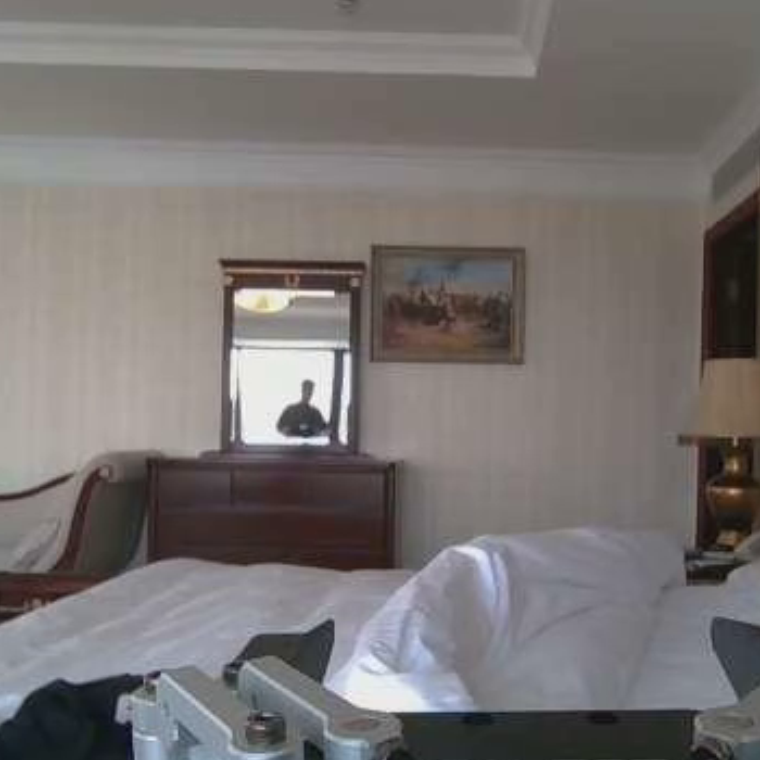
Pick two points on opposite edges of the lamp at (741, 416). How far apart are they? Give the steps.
Physical span: about 58.7 cm
Opposite edges: (712, 513), (758, 361)
Span in the image = sqrt((758 - 712)^2 + (513 - 361)^2) = 159 px
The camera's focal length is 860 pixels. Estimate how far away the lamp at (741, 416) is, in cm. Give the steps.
Distance = focal length * physical span / span in the image = 860 * 58.7 / 159 = 317.5 cm
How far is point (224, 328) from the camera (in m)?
4.394
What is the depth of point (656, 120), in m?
3.994
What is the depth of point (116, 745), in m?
1.065
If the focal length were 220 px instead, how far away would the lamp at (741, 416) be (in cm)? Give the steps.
Distance = focal length * physical span / span in the image = 220 * 58.7 / 159 = 81.2 cm
